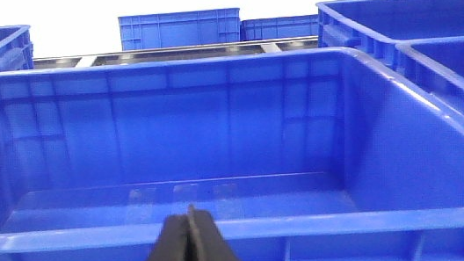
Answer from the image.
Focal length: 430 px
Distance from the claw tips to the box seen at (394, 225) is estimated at 13.3 cm.
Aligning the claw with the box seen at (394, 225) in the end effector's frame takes 9.7 cm right and 4.5 cm down.
